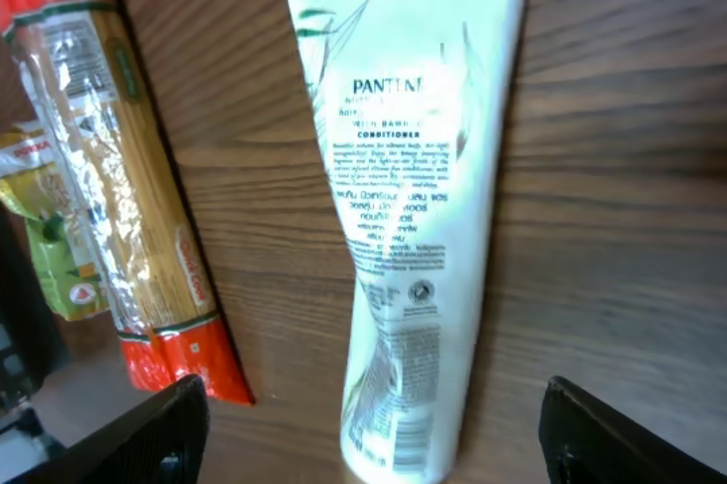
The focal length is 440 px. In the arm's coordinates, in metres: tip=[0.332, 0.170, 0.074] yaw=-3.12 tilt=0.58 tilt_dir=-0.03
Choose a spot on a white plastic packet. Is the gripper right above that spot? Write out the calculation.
White plastic packet: pixel (407, 59)
Spot straight below the gripper: (481, 280)
Gap right in the image ≈ -0.028 m
Gap up in the image ≈ 0.069 m
Image right, in the arm's axes = (cos(yaw), sin(yaw)) = (cos(-3.12), sin(-3.12)) = (-1.000, -0.022)
Image up, in the arm's axes = (-sin(yaw), cos(yaw)) = (0.022, -1.000)
Move = gap right · image right + gap up · image up = -0.028 · (-1.000, -0.022) + 0.069 · (0.022, -1.000) = (0.030, -0.068) m
New position = tip + move = (0.332, 0.170) + (0.030, -0.068) = (0.362, 0.102) m
Distance to move = √(0.030² + (-0.068)²) = 0.074 m
Lined up (within 0.02 m)? 0.074 ≥ 0.02, so no
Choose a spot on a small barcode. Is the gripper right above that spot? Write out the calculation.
Small barcode: pixel (412, 429)
Spot straight below the gripper: (481, 280)
Gap right in the image ≈ -0.011 m
Gap up in the image ≈ -0.054 m
Image right, in the arm's axes = (cos(yaw), sin(yaw)) = (cos(-3.12), sin(-3.12)) = (-1.000, -0.022)
Image up, in the arm's axes = (-sin(yaw), cos(yaw)) = (0.022, -1.000)
Move = gap right · image right + gap up · image up = -0.011 · (-1.000, -0.022) + (-0.054) · (0.022, -1.000) = (0.010, 0.054) m
New position = tip + move = (0.332, 0.170) + (0.010, 0.054) = (0.342, 0.224) m
Distance to move = √(0.010² + 0.054²) = 0.055 m
Lined up (within 0.02 m)? 0.055 ≥ 0.02, so no
